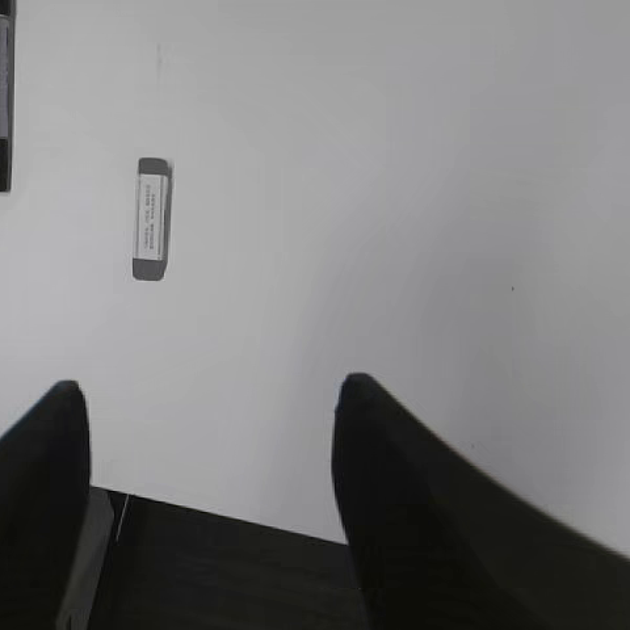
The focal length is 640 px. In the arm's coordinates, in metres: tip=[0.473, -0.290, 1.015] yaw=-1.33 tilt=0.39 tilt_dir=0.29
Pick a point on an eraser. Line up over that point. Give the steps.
Eraser: pixel (150, 218)
Where the gripper would land: (214, 323)
Error right in the image ~ -0.034 m
Error up in the image ~ 0.057 m
Image right, in the arm's axes = (cos(yaw), sin(yaw)) = (cos(-1.33), sin(-1.33)) = (0.238, -0.971)
Image up, in the arm's axes = (-sin(yaw), cos(yaw)) = (0.971, 0.238)
Move = error right * image right + error up * image up = -0.034 * (0.238, -0.971) + 0.057 * (0.971, 0.238) = (0.047, 0.047) m
Goal = tip + move = (0.473, -0.290) + (0.047, 0.047) = (0.520, -0.243) m
Distance to move = sqrt(0.047**2 + 0.047**2) = 0.066 m
Lined up already (within 0.02 m)? 0.066 >= 0.02, so no
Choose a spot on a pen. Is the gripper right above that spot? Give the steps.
Pen: pixel (1, 92)
Where the gripper would land: (214, 323)
Error right in the image ~ -0.111 m
Error up in the image ~ 0.122 m
Image right, in the arm's axes = (cos(yaw), sin(yaw)) = (cos(-1.33), sin(-1.33)) = (0.238, -0.971)
Image up, in the arm's axes = (-sin(yaw), cos(yaw)) = (0.971, 0.238)
Move = error right * image right + error up * image up = -0.111 * (0.238, -0.971) + 0.122 * (0.971, 0.238) = (0.092, 0.137) m
Goal = tip + move = (0.473, -0.290) + (0.092, 0.137) = (0.565, -0.153) m
Distance to move = sqrt(0.092**2 + 0.137**2) = 0.165 m
Lined up (within 0.02 m)? 0.165 >= 0.02, so no
